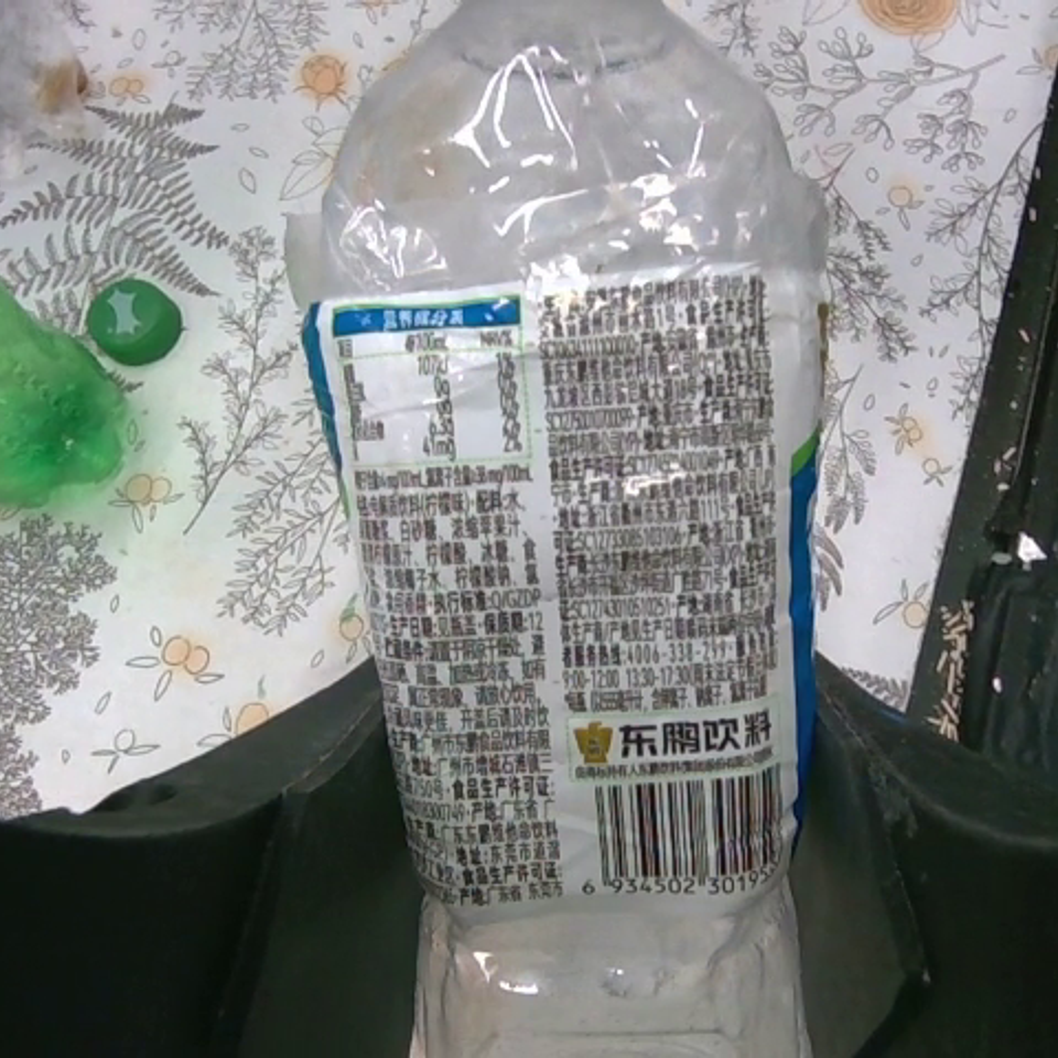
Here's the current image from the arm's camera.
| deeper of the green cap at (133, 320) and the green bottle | The green cap |
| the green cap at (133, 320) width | 31 millimetres |
